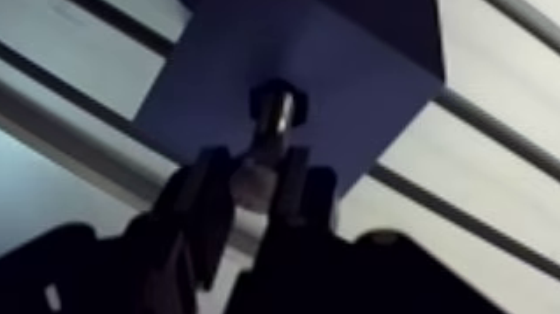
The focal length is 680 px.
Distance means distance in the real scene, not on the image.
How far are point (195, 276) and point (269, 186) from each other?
1.53 inches

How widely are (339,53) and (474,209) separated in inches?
5.96

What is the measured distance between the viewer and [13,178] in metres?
0.331

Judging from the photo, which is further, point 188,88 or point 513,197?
point 513,197

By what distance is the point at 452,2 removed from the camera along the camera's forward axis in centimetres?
25.2

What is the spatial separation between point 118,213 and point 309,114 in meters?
0.156

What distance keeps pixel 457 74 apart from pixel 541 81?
0.120 ft

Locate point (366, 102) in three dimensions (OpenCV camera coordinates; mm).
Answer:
(26, -17, 204)

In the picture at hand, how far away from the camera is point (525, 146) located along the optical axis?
0.967ft

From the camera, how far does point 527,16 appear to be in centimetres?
25.6

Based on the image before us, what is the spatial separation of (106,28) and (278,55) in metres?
0.117

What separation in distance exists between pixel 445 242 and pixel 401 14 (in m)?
0.153

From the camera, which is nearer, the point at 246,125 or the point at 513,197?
the point at 246,125

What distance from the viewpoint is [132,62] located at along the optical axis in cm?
29.3

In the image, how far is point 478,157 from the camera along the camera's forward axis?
0.295 metres

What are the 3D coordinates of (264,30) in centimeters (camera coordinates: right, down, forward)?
(-0.5, -3.7, 19.4)

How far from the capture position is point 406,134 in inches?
11.56

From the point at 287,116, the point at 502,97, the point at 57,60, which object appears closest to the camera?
the point at 287,116

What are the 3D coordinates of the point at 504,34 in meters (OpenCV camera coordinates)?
(0.090, -0.049, 0.256)

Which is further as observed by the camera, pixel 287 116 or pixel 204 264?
pixel 287 116

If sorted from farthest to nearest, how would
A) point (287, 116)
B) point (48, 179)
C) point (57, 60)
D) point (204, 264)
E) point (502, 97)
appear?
point (48, 179)
point (57, 60)
point (502, 97)
point (287, 116)
point (204, 264)

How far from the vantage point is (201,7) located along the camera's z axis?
19.3cm

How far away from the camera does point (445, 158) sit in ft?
0.978
